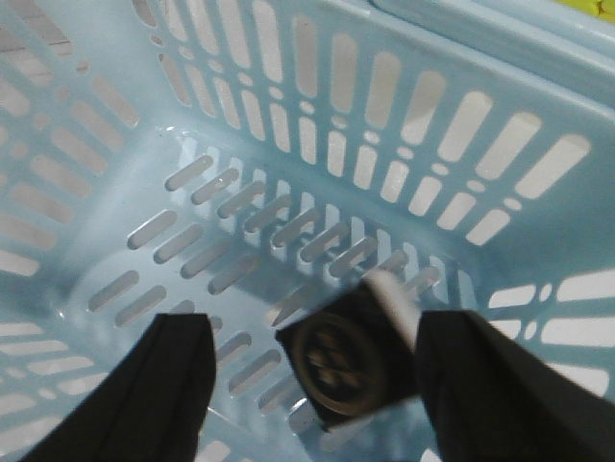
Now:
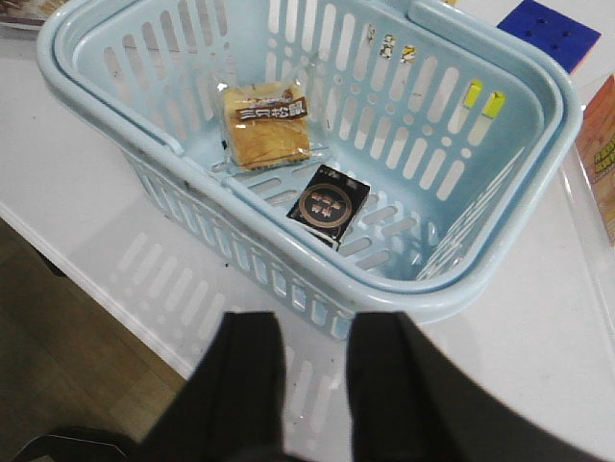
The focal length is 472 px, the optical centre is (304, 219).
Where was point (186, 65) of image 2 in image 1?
[17, 130]
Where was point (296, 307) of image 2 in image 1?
out of view
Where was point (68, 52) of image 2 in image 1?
out of view
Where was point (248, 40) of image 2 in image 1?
[118, 44]
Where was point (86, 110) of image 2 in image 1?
out of view
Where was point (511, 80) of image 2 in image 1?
[610, 120]
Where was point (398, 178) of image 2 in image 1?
[402, 213]
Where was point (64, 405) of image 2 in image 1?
hidden
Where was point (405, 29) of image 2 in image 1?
[373, 26]
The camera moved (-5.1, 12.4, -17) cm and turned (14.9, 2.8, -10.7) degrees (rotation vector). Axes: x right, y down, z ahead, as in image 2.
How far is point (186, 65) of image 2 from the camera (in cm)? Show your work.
In image 1: (17, 130)
Lens distortion: small
Without the rotation = (17, 130) rotated by (-14.9, -2.8, 10.7) degrees = (4, 199)
Shift in x = 4 - 186 = -182 px
Pixels from centre = 4 - 304 = -300 px
Depth = (focal length * move right - pixels from centre * move ahead) / shift = (472 * (-5.1) - (-300) * (-17)) / (-182) = (-2407.2 - 5100) / (-182) = -7507.2 / (-182) = 41.2 cm
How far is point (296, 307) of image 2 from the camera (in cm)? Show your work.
In image 1: out of view, so can't triangulate
Depth by eye: about 38.3 cm
